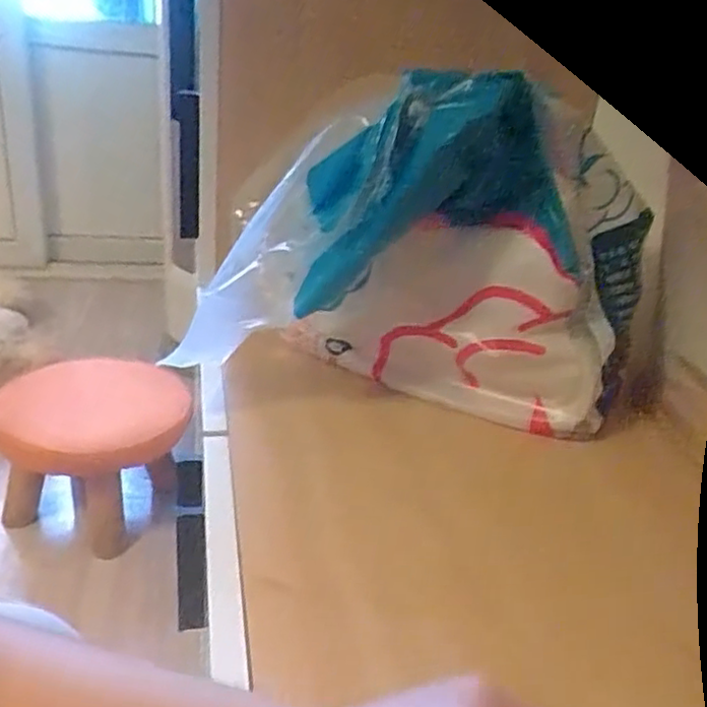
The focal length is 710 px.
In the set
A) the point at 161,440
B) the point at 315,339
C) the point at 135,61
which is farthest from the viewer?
the point at 135,61

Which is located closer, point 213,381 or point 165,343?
point 213,381

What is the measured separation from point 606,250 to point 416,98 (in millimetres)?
184

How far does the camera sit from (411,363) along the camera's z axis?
0.608 metres

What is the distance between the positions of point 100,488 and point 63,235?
128.6 centimetres

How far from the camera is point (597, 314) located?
0.538 metres

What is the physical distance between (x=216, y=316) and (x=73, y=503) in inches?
27.21

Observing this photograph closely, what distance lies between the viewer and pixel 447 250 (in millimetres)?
587

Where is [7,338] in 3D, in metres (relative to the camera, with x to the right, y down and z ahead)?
(-0.695, -0.030, 1.426)

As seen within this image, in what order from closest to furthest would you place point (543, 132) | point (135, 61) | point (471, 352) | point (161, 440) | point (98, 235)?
point (543, 132) → point (471, 352) → point (161, 440) → point (135, 61) → point (98, 235)

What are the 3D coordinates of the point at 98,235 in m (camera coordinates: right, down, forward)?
(-0.773, -0.358, 2.147)

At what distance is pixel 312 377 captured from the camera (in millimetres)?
658

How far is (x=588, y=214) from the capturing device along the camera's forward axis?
1.756ft

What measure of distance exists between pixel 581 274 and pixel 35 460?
79.4 centimetres

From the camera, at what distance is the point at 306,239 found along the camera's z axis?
0.527 metres

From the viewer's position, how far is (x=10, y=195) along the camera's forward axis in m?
2.047

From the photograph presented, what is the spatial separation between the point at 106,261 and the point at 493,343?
1788mm

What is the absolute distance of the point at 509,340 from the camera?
0.540m

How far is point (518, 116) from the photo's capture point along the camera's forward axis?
1.617ft

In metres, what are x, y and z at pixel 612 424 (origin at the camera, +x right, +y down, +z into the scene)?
(0.218, 0.059, 0.598)

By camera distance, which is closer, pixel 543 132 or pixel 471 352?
pixel 543 132

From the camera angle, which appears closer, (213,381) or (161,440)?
(213,381)

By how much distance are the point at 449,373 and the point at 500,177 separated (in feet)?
0.549
